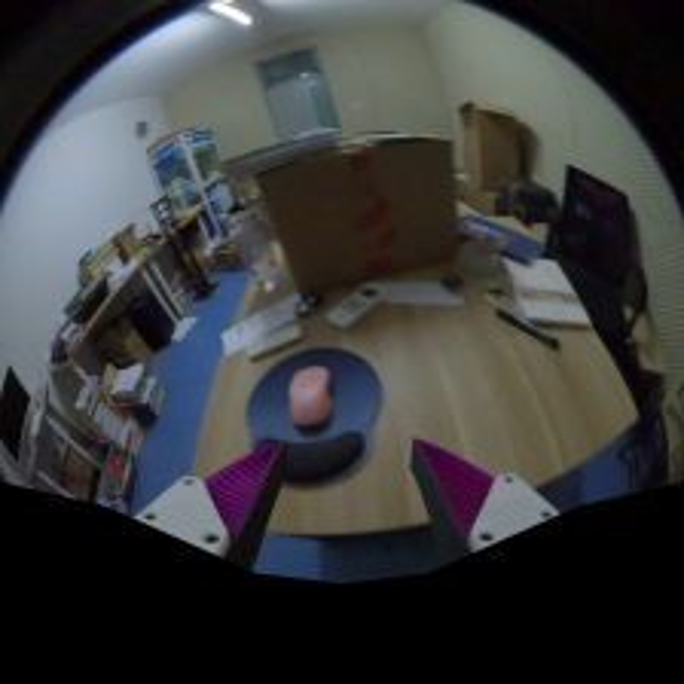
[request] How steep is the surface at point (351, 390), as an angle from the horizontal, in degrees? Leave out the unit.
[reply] 1
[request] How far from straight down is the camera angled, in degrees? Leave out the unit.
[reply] 46
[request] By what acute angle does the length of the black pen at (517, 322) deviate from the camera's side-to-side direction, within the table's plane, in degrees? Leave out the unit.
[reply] 52
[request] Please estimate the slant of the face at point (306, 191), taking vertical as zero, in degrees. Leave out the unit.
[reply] 2
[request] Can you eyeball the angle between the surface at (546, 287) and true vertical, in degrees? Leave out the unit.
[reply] 89
